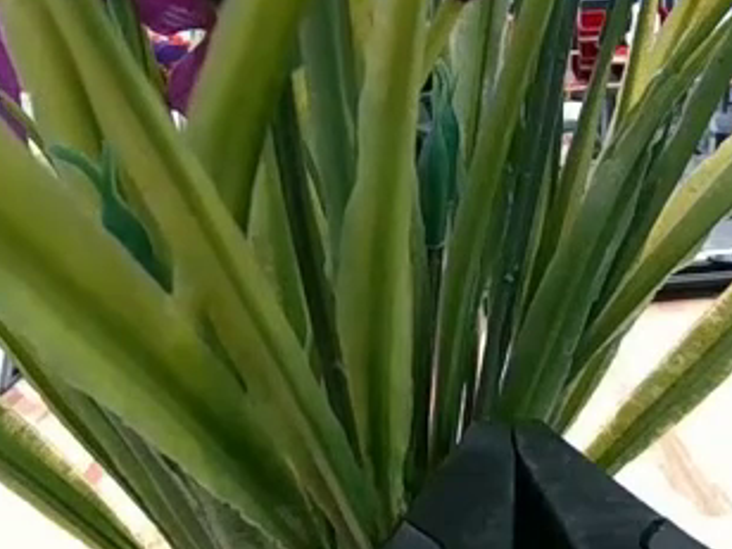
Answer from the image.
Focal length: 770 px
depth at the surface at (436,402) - 11.9 cm
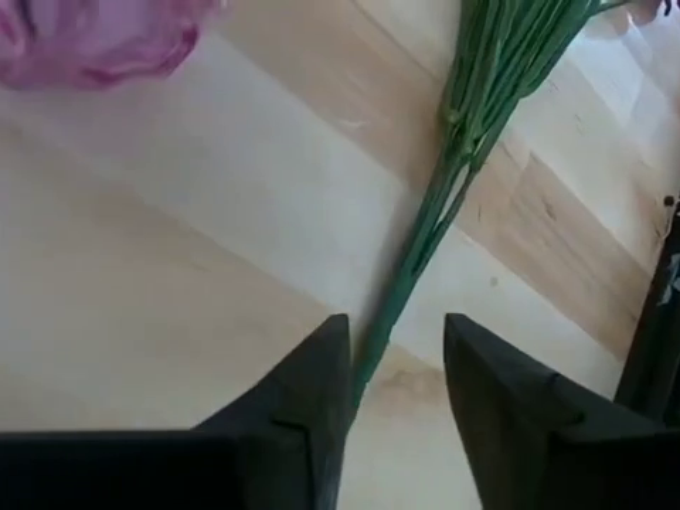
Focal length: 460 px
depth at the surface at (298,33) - 12.2 cm
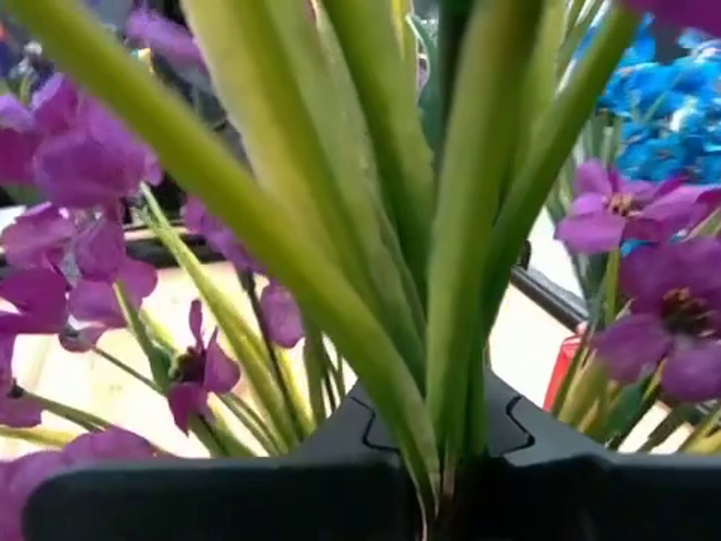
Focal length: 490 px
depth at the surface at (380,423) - 6.5 cm
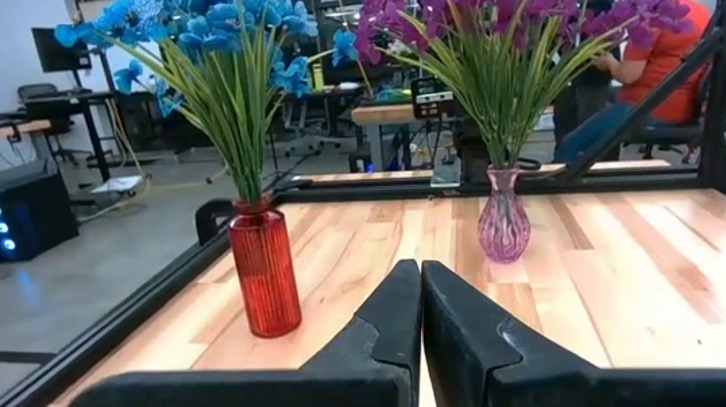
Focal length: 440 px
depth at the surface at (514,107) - 43.2 cm
